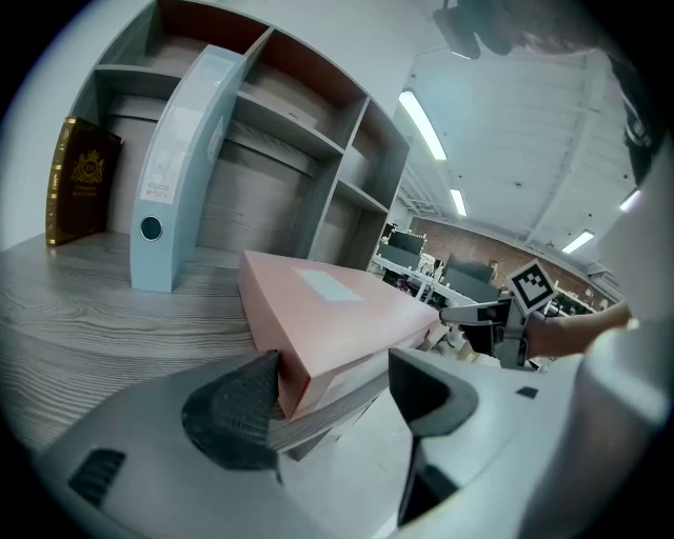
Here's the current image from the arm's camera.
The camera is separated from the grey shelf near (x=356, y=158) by 52 cm.
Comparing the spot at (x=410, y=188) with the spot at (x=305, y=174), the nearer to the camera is the spot at (x=305, y=174).
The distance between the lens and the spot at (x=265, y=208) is 42 cm.
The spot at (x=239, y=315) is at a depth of 18 cm.
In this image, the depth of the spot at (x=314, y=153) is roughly 38 cm.
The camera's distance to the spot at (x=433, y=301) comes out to 251 cm.
